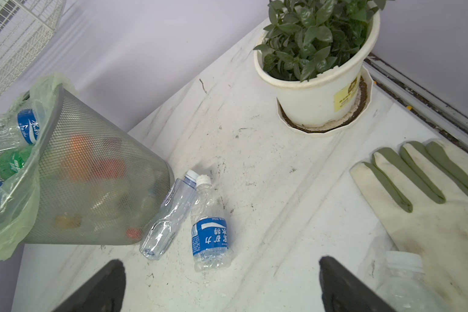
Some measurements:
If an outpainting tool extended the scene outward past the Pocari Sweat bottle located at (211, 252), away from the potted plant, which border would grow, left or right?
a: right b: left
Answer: b: left
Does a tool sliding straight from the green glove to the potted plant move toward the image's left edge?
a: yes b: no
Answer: a: yes
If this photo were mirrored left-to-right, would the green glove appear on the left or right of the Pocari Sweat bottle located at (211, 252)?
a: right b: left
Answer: b: left
